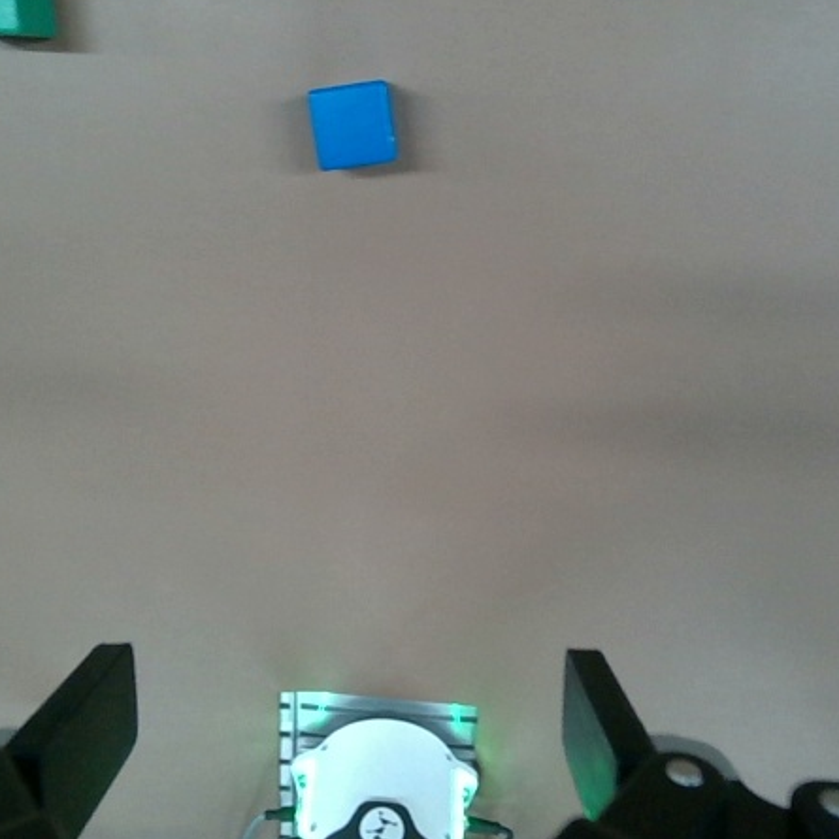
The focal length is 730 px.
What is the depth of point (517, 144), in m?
0.510
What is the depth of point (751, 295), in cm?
54.6
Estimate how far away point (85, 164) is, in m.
0.526
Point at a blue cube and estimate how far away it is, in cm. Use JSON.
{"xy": [349, 114], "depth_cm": 46.6}
